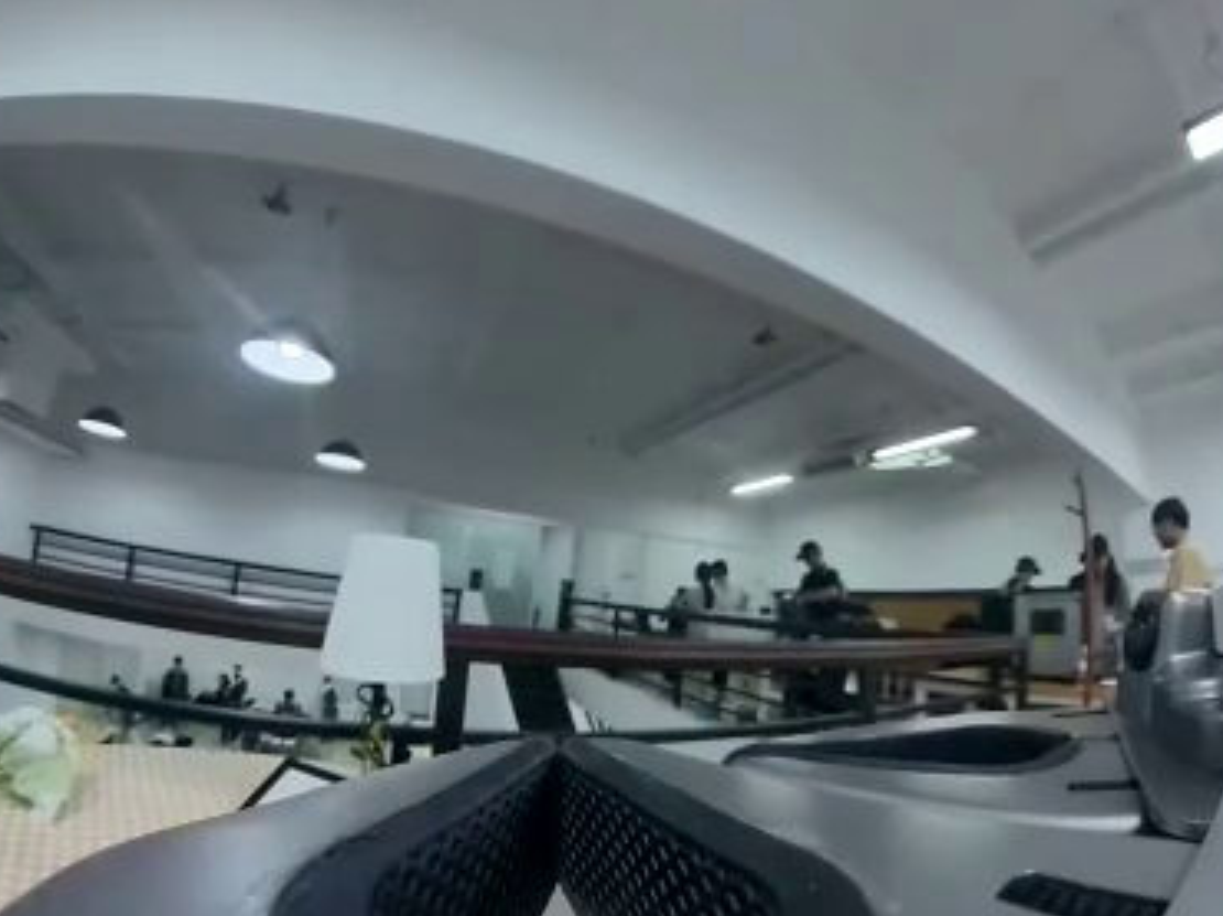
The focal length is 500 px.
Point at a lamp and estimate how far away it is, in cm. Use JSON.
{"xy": [388, 603], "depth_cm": 56.0}
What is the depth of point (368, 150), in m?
1.091
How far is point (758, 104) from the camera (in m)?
1.572
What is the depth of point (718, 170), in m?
1.380
